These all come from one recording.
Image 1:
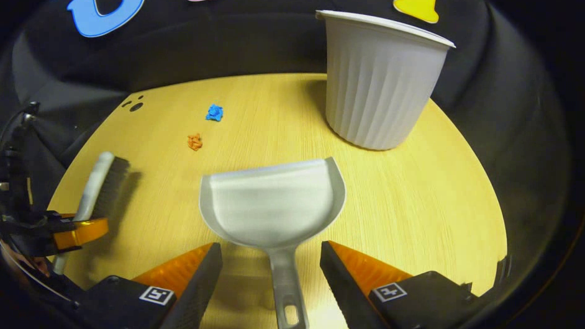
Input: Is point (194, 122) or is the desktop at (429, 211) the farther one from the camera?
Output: point (194, 122)
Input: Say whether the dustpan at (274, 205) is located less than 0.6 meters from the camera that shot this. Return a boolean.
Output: True
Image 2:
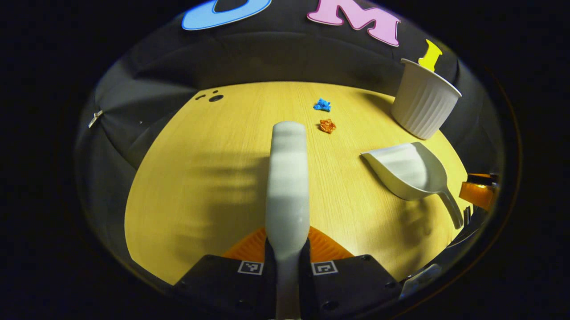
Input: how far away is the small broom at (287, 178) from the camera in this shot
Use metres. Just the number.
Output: 0.117
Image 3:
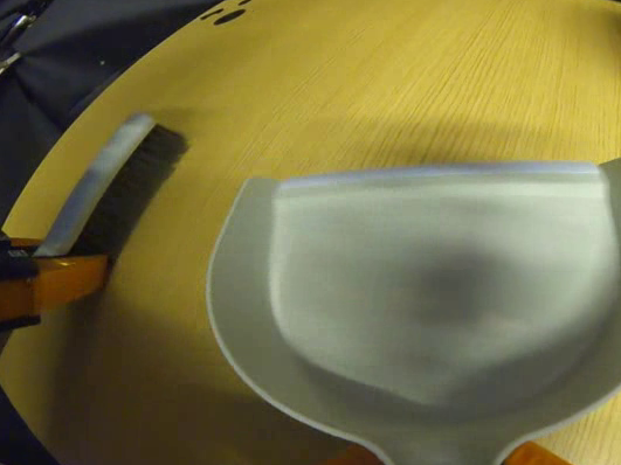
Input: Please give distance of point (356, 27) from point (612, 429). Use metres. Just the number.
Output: 0.381
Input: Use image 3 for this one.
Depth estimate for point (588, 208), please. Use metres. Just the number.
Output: 0.139
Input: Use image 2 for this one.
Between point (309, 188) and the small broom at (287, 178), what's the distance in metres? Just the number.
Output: 0.108
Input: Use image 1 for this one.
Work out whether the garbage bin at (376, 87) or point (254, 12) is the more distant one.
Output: point (254, 12)
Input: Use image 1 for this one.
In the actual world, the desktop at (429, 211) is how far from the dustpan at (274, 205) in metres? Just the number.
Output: 0.253
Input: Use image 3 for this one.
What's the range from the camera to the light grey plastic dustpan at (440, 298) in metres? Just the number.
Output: 0.153
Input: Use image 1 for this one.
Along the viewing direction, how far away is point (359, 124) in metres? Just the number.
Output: 0.314
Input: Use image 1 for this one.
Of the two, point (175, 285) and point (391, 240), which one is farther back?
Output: point (391, 240)
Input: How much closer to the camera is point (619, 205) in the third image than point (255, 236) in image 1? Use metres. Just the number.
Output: 0.104
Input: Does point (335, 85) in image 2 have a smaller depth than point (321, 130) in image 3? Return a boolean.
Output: False
